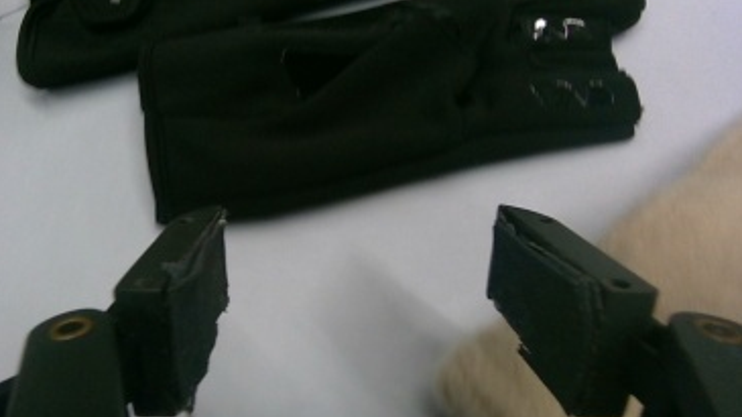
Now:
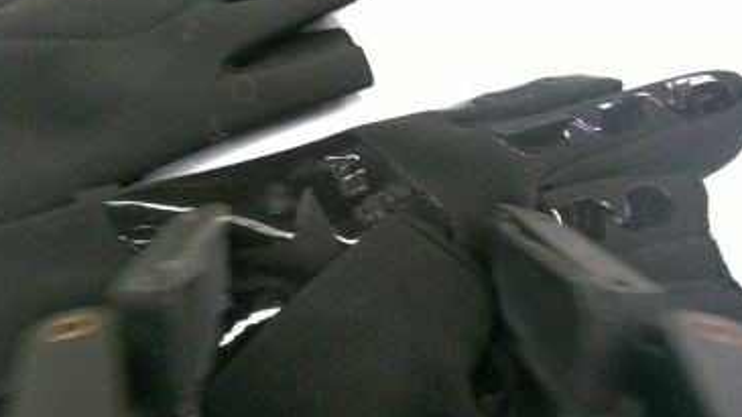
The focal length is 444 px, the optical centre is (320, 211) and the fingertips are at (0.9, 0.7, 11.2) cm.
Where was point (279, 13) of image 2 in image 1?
out of view
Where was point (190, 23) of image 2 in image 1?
out of view
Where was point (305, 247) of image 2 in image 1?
[373, 36]
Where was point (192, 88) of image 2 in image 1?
out of view
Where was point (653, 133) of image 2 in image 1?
[582, 0]
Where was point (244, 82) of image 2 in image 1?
out of view
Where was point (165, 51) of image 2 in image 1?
out of view
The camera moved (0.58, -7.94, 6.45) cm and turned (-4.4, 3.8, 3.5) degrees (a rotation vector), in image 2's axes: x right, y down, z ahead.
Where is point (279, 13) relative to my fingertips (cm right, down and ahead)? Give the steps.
Match in image 1: out of view, so can't triangulate
Depth by eye ≈ 12.1 cm
Right of the camera = (x - centre x) · depth / focal length = (279 - 320) · 12.1 / 444 = -1.1 cm
Down from the camera = (y - centre y) · depth / focal length = (13 - 211) · 12.1 / 444 = -5.4 cm
Offset = (right, down, depth) - fingertips = (-1.1, -5.4, 12.1) - (0.9, 0.7, 11.2) = (-2.0, -6.1, 0.9) cm
Between the fingers? no
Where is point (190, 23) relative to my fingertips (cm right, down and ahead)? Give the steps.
Match in image 1: out of view, so can't triangulate
Depth by eye ≈ 11.7 cm
Right of the camera = (x - centre x) · depth / focal length = (190 - 320) · 11.7 / 444 = -3.4 cm
Down from the camera = (y - centre y) · depth / focal length = (23 - 211) · 11.7 / 444 = -5.0 cm
Offset = (right, down, depth) - fingertips = (-3.4, -5.0, 11.7) - (0.9, 0.7, 11.2) = (-4.3, -5.7, 0.5) cm
Between the fingers? no
